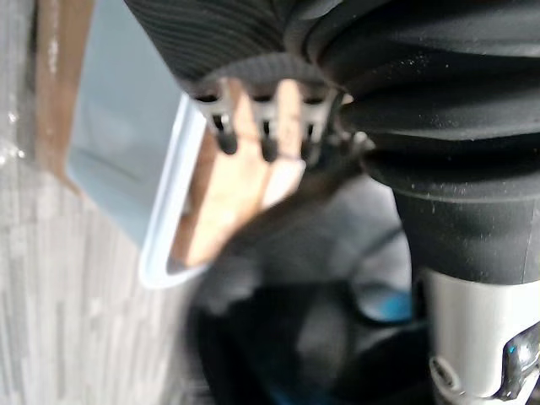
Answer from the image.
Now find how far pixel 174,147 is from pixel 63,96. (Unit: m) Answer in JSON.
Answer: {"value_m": 0.293}
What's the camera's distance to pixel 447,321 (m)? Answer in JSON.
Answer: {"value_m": 0.117}
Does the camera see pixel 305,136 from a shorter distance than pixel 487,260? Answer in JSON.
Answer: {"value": false}
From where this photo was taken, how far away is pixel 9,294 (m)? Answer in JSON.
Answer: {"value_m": 0.704}
